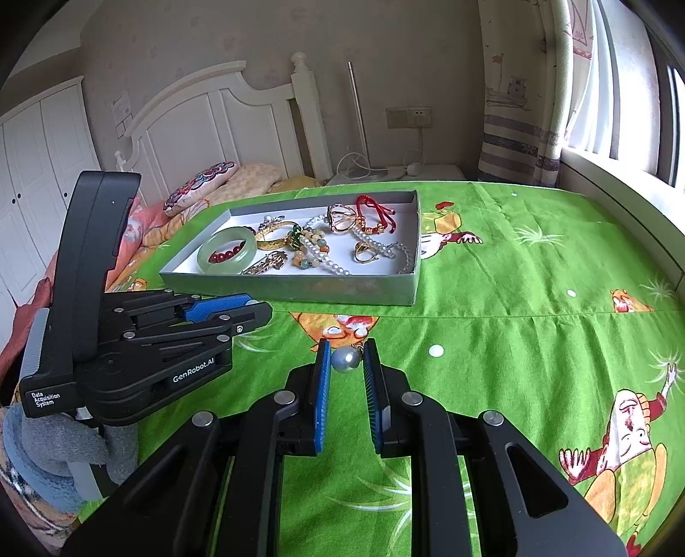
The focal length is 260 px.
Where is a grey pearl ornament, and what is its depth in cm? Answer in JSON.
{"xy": [346, 358], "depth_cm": 11.9}
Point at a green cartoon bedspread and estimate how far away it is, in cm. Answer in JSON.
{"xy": [552, 324], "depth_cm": 15.2}
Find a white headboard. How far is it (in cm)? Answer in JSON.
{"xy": [208, 118], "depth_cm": 96.6}
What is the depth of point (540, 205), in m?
0.296
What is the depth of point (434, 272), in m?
0.227
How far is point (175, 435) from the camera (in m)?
0.055
